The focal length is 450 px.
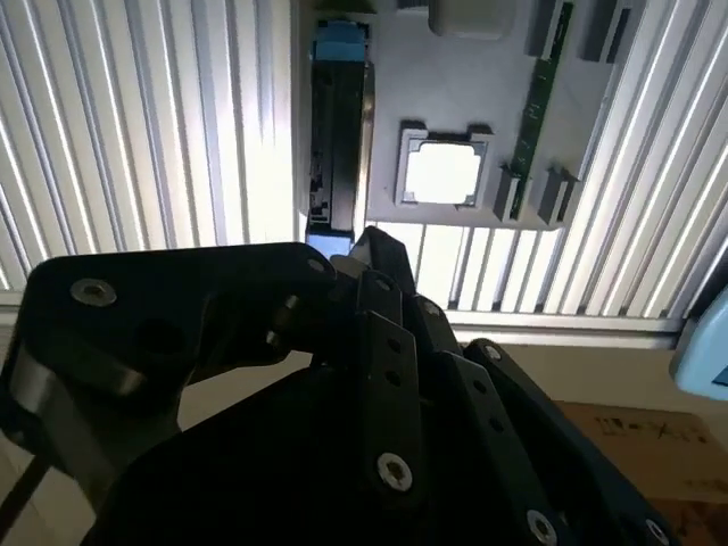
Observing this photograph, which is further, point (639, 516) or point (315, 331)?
point (315, 331)

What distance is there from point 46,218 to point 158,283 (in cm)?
34.0

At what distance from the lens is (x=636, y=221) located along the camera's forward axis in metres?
0.36

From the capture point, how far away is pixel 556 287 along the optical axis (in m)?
0.39

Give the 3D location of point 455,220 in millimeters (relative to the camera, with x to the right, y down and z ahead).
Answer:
(70, -40, 343)

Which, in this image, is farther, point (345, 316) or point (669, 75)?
point (669, 75)

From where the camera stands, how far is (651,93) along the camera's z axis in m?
0.31

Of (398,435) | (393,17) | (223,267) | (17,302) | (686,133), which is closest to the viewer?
(398,435)

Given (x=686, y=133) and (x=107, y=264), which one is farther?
(x=686, y=133)

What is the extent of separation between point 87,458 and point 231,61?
11.20 inches

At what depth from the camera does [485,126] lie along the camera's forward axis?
30.8cm

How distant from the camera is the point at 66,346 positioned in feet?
0.21

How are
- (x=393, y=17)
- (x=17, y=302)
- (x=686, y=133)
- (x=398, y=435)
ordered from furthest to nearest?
(x=17, y=302) → (x=686, y=133) → (x=393, y=17) → (x=398, y=435)

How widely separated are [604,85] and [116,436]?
343 mm

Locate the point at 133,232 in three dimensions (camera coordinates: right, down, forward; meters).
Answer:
(-0.181, -0.031, 0.353)

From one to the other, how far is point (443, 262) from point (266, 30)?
214 mm

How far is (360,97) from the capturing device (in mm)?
162

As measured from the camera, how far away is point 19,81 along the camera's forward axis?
29.3 centimetres

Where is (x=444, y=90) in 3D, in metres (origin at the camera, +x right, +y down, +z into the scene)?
(0.053, -0.120, 0.296)

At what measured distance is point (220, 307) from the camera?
91mm

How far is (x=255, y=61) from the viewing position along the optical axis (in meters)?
0.29

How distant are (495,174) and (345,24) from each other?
199mm

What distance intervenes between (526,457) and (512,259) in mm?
317
